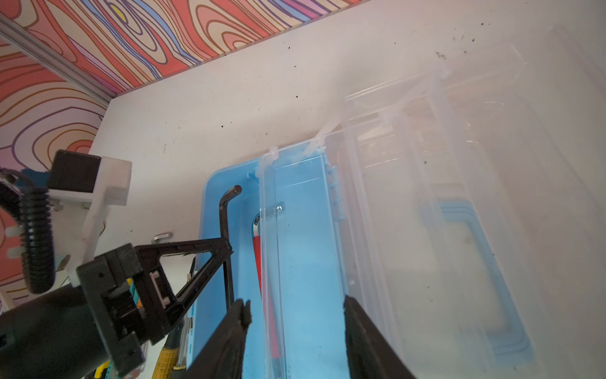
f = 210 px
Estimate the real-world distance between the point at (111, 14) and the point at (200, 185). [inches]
17.1in
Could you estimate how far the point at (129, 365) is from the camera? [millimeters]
122mm
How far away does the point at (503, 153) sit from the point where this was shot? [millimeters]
217mm
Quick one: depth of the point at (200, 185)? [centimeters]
37.1cm
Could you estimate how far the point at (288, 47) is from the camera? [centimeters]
40.6cm
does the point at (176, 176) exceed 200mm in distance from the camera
yes
